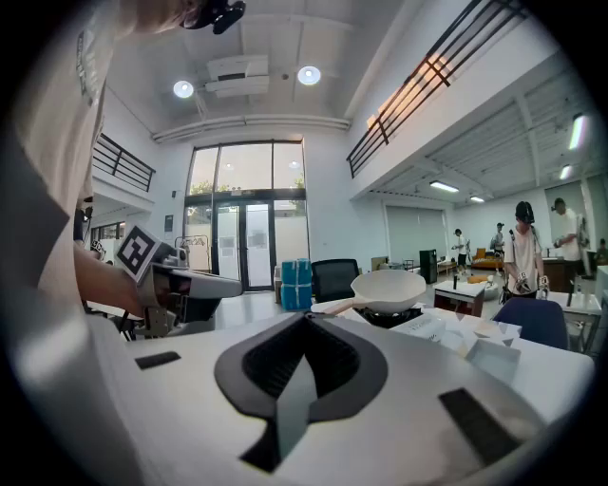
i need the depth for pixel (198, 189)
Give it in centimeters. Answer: 365.1 centimeters
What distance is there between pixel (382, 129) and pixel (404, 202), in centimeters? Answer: 278.9 centimeters
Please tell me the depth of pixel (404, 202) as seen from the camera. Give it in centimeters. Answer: 427.1 centimeters
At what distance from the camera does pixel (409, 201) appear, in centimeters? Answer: 431.1 centimeters
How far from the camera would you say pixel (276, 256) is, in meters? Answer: 3.842 meters
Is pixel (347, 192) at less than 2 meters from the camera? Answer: no
